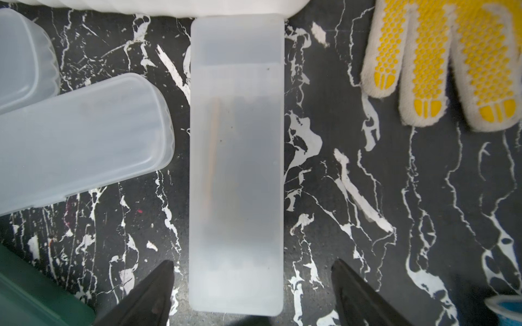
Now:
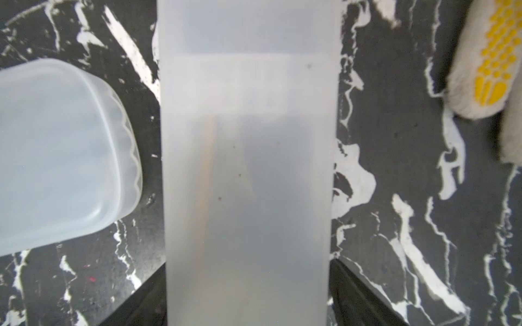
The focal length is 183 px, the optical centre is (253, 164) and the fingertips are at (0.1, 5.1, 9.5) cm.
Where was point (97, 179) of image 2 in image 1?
[151, 140]
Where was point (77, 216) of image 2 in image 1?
[136, 161]
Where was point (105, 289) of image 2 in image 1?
[147, 218]
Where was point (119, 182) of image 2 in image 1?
[164, 141]
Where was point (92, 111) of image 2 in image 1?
[152, 101]
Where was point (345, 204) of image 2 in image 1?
[303, 156]
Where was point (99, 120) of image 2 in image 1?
[155, 106]
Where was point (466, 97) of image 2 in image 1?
[371, 85]
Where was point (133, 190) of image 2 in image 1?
[170, 149]
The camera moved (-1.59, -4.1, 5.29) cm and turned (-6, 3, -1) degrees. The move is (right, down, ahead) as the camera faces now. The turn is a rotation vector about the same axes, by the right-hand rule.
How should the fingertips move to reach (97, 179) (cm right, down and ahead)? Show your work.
In image 1: (151, 140)
Lens distortion: small
Without the rotation = (151, 140) rotated by (6, -3, 1) degrees = (136, 117)
Shift in y = 117 - 179 = -62 px
Pixels from centre = 117 - 164 = -47 px
Depth = (focal length * move down - pixels from centre * move ahead) / shift = (183 * (-4.1) - (-47) * 5.29) / (-62) = (-750.3 - (-248.63)) / (-62) = -501.67 / (-62) = 8.1 cm
Right of the camera = (x - centre x) * depth / focal length = (97 - 253) * 8.1 / 183 = -6.9 cm
Down from the camera = (y - centre y) * depth / focal length = (179 - 164) * 8.1 / 183 = 0.7 cm
From the fingertips = (right, down, depth) - fingertips = (-6.9, 0.7, 8.1) - (0.1, 5.1, 9.5) = (-7.0, -4.4, -1.4) cm
Would the fingertips close on that exact spot? no
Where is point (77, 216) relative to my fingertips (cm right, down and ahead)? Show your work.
In image 1: (136, 161)
Lens distortion: small
Without the rotation = (136, 161) rotated by (6, -3, 1) degrees = (121, 139)
Shift in y = 139 - 216 = -77 px
Pixels from centre = 139 - 164 = -25 px
Depth = (focal length * move down - pixels from centre * move ahead) / shift = (183 * (-4.1) - (-25) * 5.29) / (-77) = (-750.3 - (-132.25)) / (-77) = -618.05 / (-77) = 8.0 cm
Right of the camera: about -7.7 cm
Down from the camera: about 2.1 cm
From the fingertips = (right, down, depth) - fingertips = (-7.7, 2.1, 8.0) - (0.1, 5.1, 9.5) = (-7.8, -3.0, -1.5) cm
Would the fingertips close on that exact spot? no
